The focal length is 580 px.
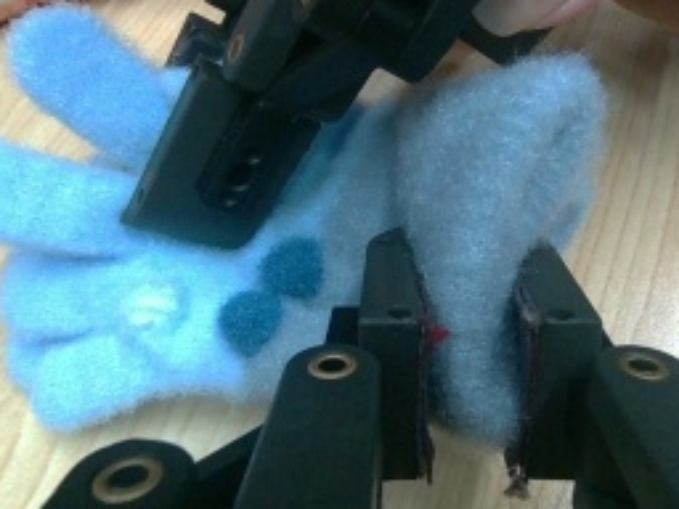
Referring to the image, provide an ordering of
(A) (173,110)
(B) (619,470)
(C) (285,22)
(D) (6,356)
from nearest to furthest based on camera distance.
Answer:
(B) (619,470)
(C) (285,22)
(A) (173,110)
(D) (6,356)

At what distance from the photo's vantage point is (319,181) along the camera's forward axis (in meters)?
0.119

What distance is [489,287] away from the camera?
0.083 meters

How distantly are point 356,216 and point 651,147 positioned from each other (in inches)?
3.32

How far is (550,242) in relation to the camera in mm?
96

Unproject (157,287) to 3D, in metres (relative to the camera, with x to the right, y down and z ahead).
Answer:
(-0.036, 0.007, 0.121)

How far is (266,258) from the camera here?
0.114 metres

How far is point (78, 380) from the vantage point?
12.6 cm

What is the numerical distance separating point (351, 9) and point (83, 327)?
0.291ft

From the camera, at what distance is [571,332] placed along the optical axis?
72 millimetres

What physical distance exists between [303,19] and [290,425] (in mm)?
53

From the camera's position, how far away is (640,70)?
5.92 inches

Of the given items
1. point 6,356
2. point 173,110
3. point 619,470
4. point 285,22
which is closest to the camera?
point 619,470

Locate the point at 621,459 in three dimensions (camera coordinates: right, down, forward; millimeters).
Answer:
(30, 22, 59)

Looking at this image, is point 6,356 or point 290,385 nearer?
point 290,385

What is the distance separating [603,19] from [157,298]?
0.144 metres

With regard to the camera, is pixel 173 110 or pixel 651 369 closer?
pixel 651 369

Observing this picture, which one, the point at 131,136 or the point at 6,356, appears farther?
the point at 6,356

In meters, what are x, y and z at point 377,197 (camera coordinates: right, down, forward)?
(0.007, -0.010, 0.105)

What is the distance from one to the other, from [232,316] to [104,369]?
3.2cm

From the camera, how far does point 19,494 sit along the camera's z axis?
5.22 inches

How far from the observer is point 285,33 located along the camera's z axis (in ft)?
0.285

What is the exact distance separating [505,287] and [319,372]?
1.22 inches
